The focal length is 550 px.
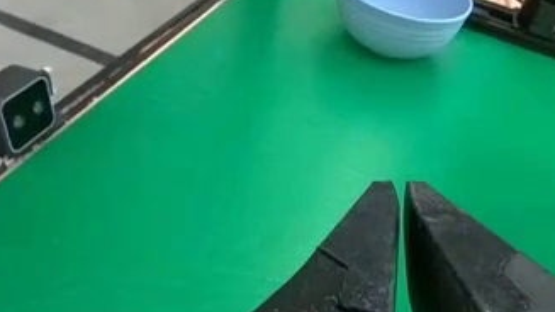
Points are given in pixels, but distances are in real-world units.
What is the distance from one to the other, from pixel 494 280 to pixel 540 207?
429mm

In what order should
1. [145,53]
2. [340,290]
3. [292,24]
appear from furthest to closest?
[292,24]
[145,53]
[340,290]

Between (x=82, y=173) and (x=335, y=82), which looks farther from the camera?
(x=335, y=82)

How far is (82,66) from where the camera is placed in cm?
212.2

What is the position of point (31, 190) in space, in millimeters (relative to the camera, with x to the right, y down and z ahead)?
(-160, 22, 394)

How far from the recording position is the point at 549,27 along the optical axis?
652 mm

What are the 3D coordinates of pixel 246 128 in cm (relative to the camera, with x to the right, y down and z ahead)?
(-2.4, -2.4, 47.4)

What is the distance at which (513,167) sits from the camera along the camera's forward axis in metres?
0.480

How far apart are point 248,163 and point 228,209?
0.168ft

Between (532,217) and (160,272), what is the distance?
0.947 feet

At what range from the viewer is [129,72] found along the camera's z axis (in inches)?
20.29

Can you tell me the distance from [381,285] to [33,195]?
36.6 cm

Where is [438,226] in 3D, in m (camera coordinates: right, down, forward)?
(0.024, 0.011, 0.082)

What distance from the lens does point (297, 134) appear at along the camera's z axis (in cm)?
47.7

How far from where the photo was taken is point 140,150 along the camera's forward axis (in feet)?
1.435

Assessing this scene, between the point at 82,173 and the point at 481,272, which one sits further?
the point at 82,173

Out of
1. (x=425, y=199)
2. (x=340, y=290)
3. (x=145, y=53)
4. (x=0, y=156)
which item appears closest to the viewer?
(x=340, y=290)

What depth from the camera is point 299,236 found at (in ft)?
1.282

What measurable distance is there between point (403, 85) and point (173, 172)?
25.8 cm

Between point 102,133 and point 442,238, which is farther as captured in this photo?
point 102,133

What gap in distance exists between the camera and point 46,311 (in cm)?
33.0

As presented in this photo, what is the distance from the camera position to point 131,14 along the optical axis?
246.1 cm

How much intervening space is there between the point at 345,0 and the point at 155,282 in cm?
35.2
